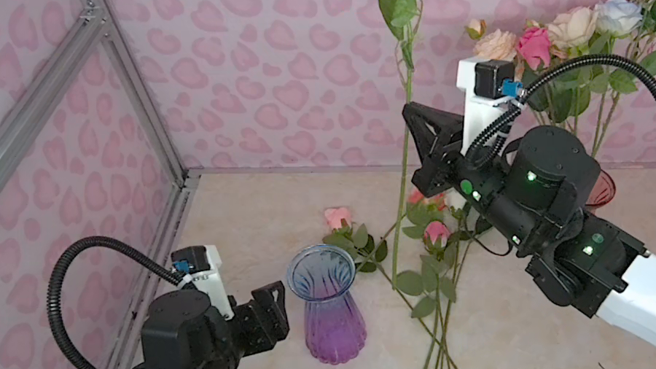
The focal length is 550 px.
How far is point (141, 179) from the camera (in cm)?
113.5
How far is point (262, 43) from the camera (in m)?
1.028
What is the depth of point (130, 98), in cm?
107.6
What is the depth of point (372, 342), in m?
0.971
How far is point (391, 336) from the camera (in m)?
0.969
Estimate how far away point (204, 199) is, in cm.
120.2
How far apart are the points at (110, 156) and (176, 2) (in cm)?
30.9
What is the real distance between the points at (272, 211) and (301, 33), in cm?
37.5
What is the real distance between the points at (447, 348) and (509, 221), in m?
0.475
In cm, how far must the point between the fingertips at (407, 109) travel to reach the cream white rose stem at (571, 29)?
34.0
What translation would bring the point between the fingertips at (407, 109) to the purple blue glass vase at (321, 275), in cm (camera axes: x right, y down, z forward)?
-13.4, 21.2, 23.8
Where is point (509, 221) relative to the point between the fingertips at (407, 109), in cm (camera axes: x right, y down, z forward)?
9.9, 12.5, -8.8
